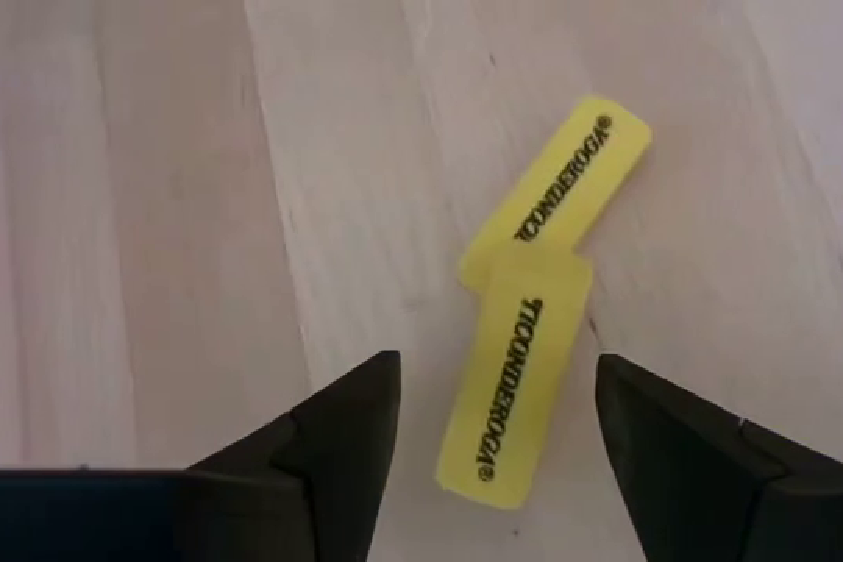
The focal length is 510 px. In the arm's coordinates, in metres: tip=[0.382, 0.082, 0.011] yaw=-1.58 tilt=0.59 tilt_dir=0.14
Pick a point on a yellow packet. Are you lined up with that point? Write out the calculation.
Yellow packet: pixel (540, 275)
Where the gripper would land: (496, 376)
Offset right in the image ≈ 0.011 m
Offset up in the image ≈ 0.023 m
Image right, in the arm's axes = (cos(yaw), sin(yaw)) = (cos(-1.58), sin(-1.58)) = (-0.009, -1.000)
Image up, in the arm's axes = (-sin(yaw), cos(yaw)) = (1.000, -0.009)
Move = offset right × image right + offset up × image up = 0.011 × (-0.009, -1.000) + 0.023 × (1.000, -0.009) = (0.023, -0.011) m
Goal = tip + move = (0.382, 0.082) + (0.023, -0.011) = (0.405, 0.071) m
Length of the move = √(0.023² + (-0.011)²) = 0.025 m
Lined up (within 0.02 m)? 0.025 ≥ 0.02, so no
